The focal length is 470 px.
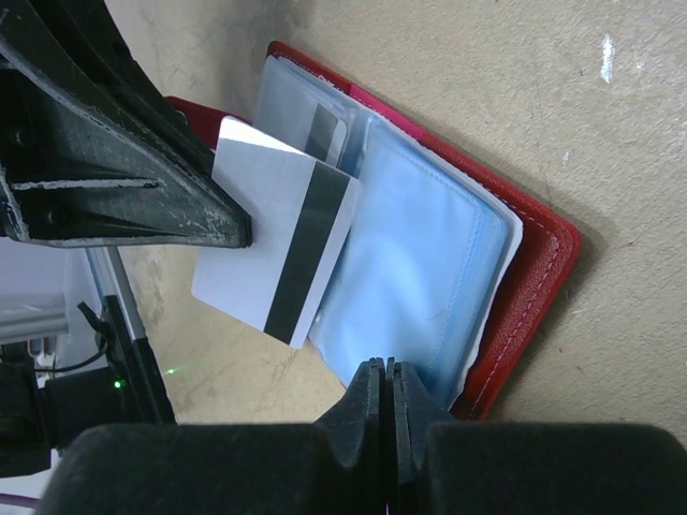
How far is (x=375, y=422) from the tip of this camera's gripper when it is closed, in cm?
6.0

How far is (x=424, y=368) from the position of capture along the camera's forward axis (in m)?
0.141

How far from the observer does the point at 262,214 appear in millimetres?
178

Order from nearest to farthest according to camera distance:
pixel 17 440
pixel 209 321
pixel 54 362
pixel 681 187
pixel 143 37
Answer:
pixel 681 187 < pixel 209 321 < pixel 143 37 < pixel 17 440 < pixel 54 362

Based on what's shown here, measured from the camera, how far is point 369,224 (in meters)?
0.157

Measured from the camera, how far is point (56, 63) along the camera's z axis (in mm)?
158

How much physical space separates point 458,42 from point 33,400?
43.5 cm

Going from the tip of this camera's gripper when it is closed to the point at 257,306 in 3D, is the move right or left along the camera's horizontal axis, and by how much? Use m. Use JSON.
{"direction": "left", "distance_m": 0.050}

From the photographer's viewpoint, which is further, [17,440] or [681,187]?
[17,440]

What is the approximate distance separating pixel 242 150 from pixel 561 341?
0.123 meters

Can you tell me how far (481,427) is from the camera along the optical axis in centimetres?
3.3

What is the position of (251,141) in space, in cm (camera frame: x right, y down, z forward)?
(-3.2, -4.1, 16.8)

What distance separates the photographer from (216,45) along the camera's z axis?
255 mm

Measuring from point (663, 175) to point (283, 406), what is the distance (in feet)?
0.652

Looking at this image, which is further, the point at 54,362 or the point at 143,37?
the point at 54,362

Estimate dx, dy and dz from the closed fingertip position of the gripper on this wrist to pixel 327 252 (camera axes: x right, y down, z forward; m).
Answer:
(-0.020, -0.030, 0.028)

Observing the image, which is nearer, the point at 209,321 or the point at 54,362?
the point at 209,321

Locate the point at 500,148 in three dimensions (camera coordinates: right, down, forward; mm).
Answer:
(42, -29, 121)

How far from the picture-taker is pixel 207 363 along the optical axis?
31.8 cm

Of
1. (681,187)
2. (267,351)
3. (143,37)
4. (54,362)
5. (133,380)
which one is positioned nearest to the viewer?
(681,187)

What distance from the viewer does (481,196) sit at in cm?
11.9

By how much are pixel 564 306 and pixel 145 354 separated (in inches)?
16.44

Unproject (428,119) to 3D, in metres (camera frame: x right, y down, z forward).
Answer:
(0.026, -0.042, 0.141)

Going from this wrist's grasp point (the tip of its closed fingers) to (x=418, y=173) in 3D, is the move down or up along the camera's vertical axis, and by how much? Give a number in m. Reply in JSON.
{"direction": "up", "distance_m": 0.053}

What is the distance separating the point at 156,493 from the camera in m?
0.033

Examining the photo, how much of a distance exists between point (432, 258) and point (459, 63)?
0.056 m

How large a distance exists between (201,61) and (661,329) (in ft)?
0.869
